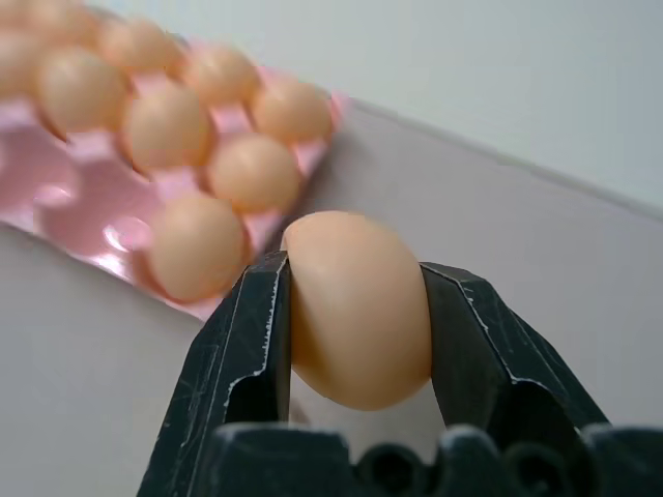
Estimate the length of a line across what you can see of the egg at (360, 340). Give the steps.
Real size ≈ 4.6 cm
Edge pixels: (350, 213), (367, 410)
Size in the image = √((367 − 350)² + (410 − 213)²) = 198 px
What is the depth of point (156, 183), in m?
0.186
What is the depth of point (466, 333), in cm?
7.2
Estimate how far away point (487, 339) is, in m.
0.066
